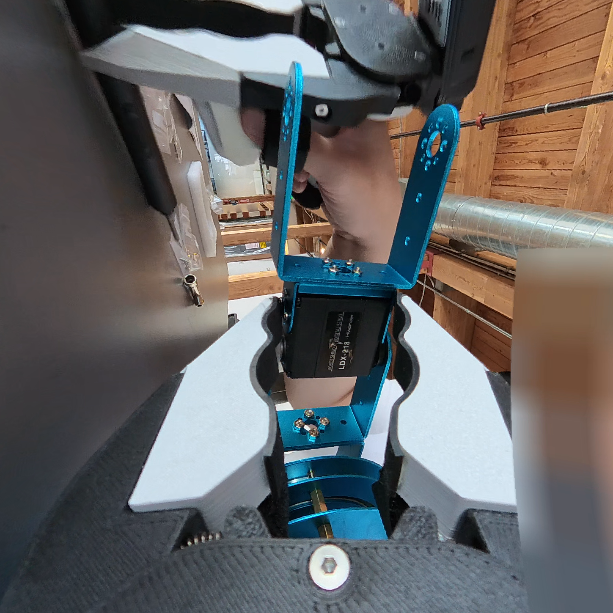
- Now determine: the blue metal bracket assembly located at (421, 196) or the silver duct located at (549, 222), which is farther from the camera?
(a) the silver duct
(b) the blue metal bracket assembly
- (a)
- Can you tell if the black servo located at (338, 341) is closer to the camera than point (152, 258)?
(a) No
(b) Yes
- (b)
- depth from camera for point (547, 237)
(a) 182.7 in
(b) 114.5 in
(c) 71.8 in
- (c)
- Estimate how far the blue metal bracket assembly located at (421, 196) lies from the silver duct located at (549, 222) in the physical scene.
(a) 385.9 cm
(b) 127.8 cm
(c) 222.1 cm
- (c)
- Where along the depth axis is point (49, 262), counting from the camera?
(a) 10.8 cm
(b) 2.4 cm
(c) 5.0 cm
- (a)
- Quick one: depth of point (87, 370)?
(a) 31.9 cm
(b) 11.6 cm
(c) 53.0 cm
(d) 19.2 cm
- (b)
